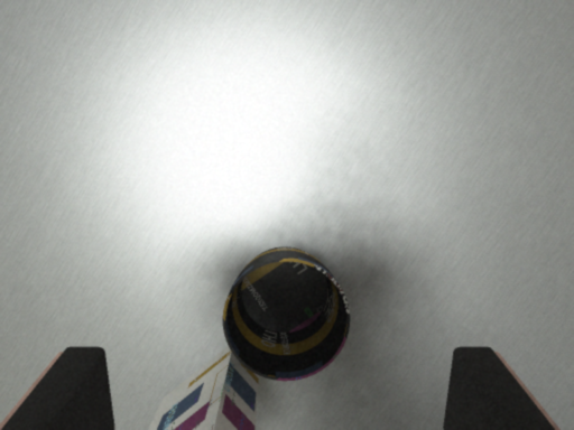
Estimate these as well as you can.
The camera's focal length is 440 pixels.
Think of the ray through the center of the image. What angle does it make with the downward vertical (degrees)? 7°
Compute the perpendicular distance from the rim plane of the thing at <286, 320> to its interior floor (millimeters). 60 mm
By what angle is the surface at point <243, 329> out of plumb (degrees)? 6°
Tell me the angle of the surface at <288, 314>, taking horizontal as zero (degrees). 0°
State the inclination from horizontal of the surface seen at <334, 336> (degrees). 87°
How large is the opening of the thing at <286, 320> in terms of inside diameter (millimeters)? 74 mm
